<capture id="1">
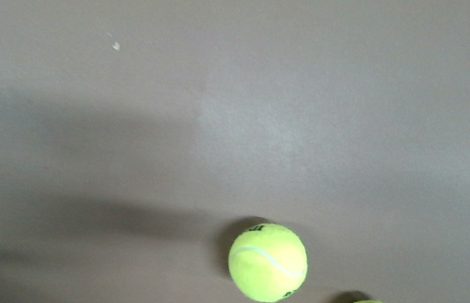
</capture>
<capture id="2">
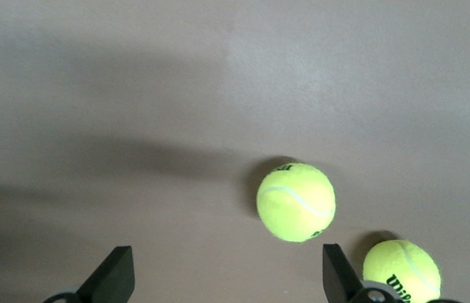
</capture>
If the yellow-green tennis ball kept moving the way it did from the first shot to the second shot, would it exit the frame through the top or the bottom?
the top
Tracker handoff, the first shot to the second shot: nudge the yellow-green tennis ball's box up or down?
up
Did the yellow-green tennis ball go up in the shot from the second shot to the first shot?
no
